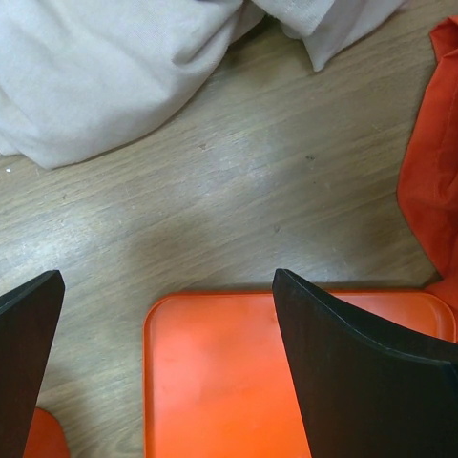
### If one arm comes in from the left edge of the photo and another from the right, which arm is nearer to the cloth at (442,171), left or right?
Right.

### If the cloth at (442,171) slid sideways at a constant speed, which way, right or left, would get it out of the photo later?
Left.

